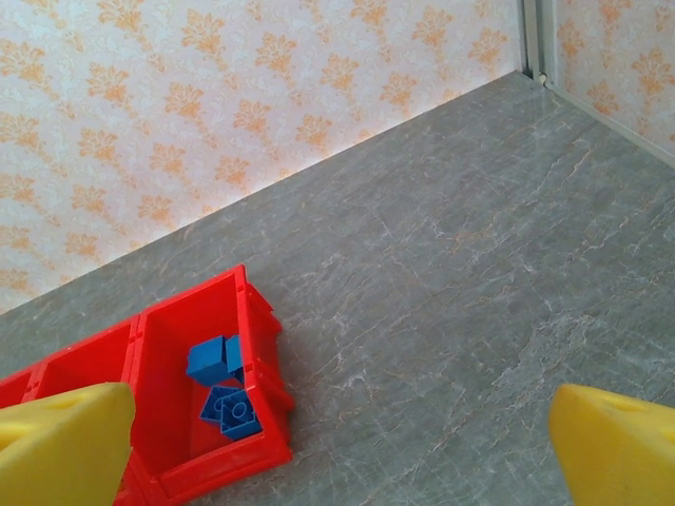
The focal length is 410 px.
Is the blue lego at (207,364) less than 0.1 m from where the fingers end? no
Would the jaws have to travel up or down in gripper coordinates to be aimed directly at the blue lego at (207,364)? down
